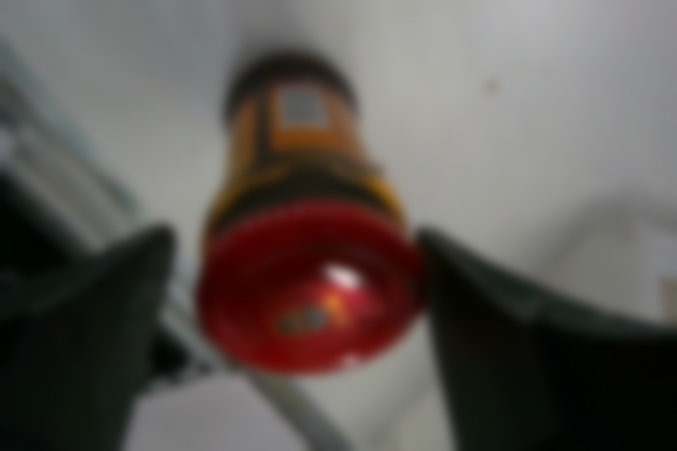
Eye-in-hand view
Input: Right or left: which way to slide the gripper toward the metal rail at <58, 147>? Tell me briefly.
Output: Should be left.
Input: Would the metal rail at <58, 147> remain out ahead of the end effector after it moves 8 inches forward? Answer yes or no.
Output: No
